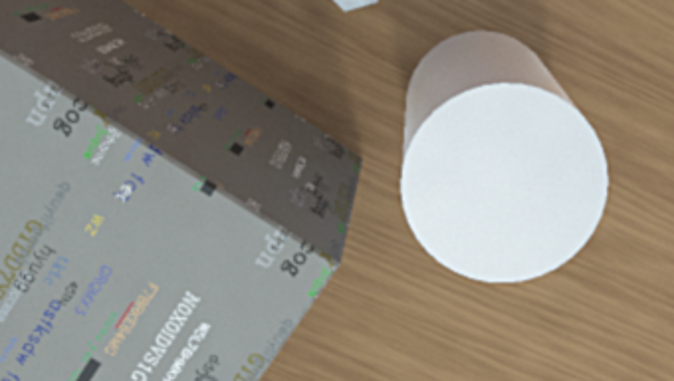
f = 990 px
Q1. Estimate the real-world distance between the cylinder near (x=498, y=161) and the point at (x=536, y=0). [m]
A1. It's about 0.091 meters.

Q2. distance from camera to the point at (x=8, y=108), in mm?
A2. Somewhere near 205 millimeters.

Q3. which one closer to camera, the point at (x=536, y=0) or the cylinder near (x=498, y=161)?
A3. The nearer one is the cylinder near (x=498, y=161).

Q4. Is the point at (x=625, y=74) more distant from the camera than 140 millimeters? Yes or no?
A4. Yes

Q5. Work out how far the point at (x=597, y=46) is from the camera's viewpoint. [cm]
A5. 28.1 centimeters or so.

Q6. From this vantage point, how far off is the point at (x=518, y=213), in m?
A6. Depth: 0.207 meters.

